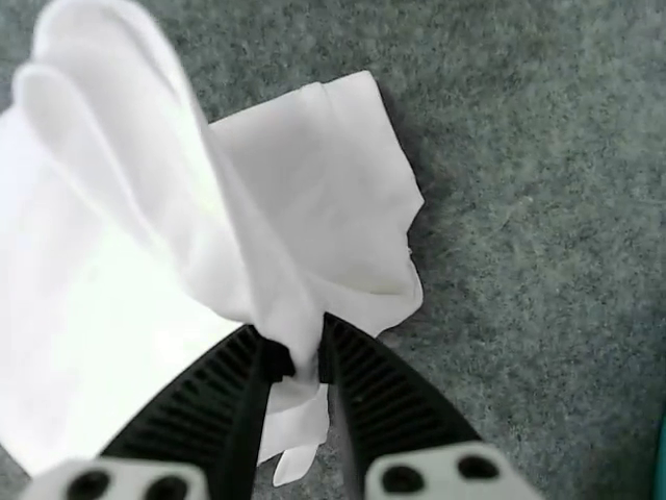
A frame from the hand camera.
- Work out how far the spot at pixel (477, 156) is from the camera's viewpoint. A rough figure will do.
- 7in.
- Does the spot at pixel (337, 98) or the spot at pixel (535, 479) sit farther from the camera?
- The spot at pixel (535, 479).
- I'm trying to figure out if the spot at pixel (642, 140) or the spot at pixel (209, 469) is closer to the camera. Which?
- The spot at pixel (209, 469).
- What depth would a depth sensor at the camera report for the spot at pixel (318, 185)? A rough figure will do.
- 7in.
